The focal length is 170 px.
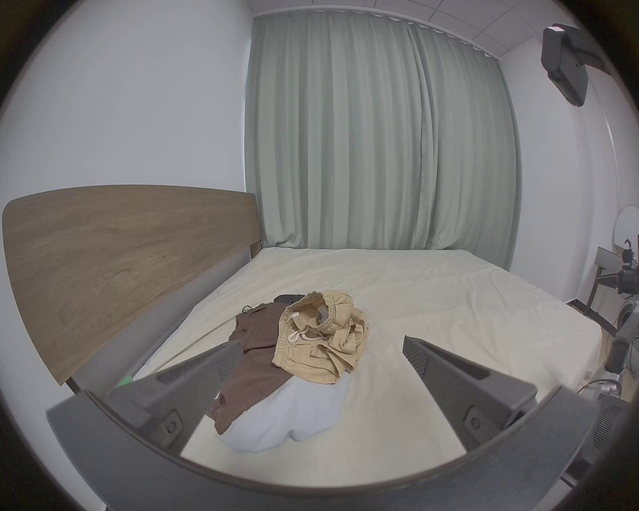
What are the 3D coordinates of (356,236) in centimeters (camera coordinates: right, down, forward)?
(32.1, -16.8, 147.1)

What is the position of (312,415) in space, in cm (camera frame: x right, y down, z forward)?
(-1.4, 28.9, 24.3)

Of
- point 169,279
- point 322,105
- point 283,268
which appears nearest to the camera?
point 169,279

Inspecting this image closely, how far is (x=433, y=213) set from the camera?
4.587ft

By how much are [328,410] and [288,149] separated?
1.506 m

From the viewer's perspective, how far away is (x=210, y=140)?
0.785 meters

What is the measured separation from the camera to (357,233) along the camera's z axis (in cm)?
146.2

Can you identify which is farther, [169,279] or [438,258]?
[438,258]

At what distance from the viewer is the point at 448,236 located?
1.383 m

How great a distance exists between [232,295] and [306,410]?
1.873ft

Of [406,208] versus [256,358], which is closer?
[256,358]

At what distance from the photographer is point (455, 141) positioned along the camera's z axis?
1117 mm

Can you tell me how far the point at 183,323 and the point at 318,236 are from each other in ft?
3.871

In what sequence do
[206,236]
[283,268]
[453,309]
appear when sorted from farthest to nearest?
1. [283,268]
2. [206,236]
3. [453,309]

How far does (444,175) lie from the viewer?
123.5cm

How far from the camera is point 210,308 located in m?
0.579

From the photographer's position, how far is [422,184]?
4.170 feet

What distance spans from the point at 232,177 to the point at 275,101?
2.455 ft

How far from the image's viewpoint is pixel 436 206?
1355mm

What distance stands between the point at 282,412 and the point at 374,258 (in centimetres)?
110.5

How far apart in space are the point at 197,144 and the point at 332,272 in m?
1.025

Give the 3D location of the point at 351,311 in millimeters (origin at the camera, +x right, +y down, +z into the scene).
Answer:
(87, 153, 459)

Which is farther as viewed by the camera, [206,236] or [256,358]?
[206,236]
